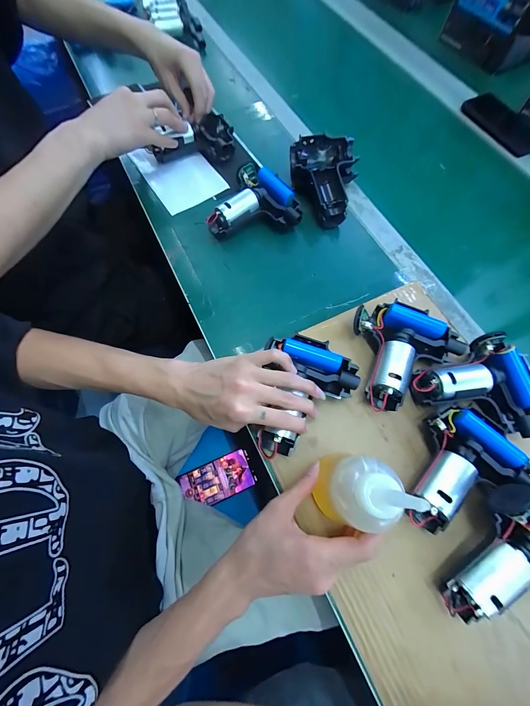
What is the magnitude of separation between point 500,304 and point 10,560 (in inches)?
37.05

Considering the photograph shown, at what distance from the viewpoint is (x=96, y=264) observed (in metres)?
0.54

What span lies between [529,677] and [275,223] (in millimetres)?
560

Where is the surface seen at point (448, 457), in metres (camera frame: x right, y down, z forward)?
(0.187, 0.107, 0.289)

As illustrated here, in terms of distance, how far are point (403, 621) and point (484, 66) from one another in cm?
108.6

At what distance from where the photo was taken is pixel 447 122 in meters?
0.66

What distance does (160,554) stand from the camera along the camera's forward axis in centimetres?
38.2

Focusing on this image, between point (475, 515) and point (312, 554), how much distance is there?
0.19m

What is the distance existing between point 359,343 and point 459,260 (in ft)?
2.15

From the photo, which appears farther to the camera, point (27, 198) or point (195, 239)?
point (195, 239)

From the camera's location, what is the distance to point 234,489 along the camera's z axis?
553 mm

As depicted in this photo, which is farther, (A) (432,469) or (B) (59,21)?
(B) (59,21)

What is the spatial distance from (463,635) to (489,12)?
1.11 meters

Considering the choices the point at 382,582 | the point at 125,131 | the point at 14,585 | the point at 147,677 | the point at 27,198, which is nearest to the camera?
the point at 14,585

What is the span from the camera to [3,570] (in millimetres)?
188

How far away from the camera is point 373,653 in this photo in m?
0.25

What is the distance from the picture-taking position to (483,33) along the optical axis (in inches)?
25.01

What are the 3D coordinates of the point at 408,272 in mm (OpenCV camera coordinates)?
(213, -120, 421)

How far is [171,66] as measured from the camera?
444 millimetres

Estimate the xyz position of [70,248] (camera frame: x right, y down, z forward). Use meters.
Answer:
(-0.349, -0.189, 0.510)

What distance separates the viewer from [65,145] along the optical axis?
35.6 cm

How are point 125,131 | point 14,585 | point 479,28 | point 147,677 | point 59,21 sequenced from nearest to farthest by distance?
point 14,585
point 147,677
point 125,131
point 59,21
point 479,28
